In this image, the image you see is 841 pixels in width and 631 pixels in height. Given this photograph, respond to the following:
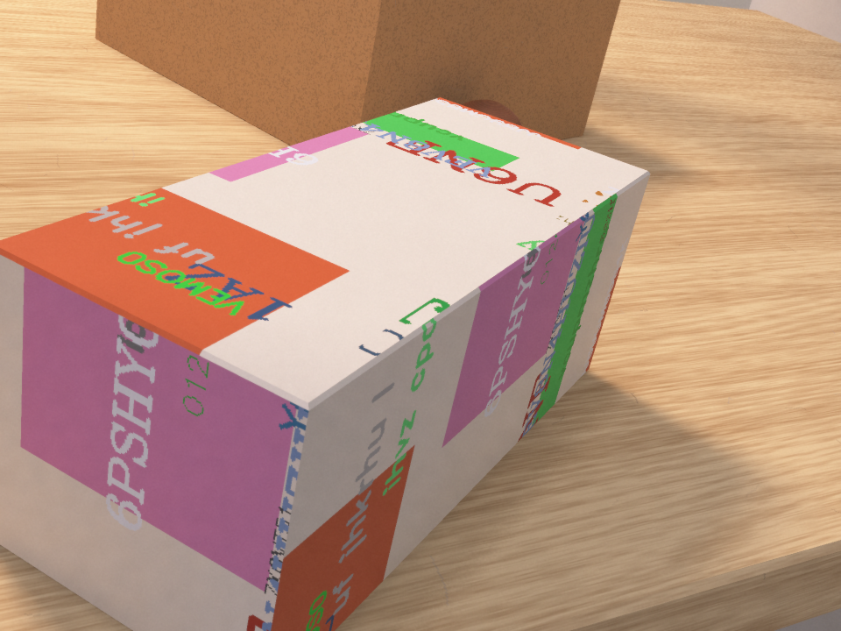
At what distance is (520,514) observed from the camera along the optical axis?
0.27 m

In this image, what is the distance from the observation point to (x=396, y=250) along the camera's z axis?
0.23 meters

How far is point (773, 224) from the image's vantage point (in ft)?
1.69

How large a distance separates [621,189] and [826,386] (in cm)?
13.1

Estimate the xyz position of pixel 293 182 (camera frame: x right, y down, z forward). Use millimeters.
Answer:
(-31, -32, 249)

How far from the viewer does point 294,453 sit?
17.2 centimetres

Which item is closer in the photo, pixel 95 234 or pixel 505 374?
pixel 95 234

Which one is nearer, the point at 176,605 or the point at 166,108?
the point at 176,605

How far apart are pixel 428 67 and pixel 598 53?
13.7 cm

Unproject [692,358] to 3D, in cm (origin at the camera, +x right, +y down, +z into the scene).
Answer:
(9.6, 1.5, 36.9)

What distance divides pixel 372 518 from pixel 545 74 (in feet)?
1.19

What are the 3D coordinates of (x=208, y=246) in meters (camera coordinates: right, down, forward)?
(-0.043, -0.014, 0.210)

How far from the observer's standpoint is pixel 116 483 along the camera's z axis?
0.20m

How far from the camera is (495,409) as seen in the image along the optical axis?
0.867 feet

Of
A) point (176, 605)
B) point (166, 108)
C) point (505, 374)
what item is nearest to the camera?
point (176, 605)

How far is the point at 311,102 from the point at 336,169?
0.21m

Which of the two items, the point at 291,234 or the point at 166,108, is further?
the point at 166,108

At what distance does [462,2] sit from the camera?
0.46 m

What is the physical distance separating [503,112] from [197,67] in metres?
0.16

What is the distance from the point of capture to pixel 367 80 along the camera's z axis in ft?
1.43

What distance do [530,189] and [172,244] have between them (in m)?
0.11

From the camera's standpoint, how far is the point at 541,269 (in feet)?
0.83

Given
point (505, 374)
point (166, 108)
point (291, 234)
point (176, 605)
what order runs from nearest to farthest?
1. point (176, 605)
2. point (291, 234)
3. point (505, 374)
4. point (166, 108)
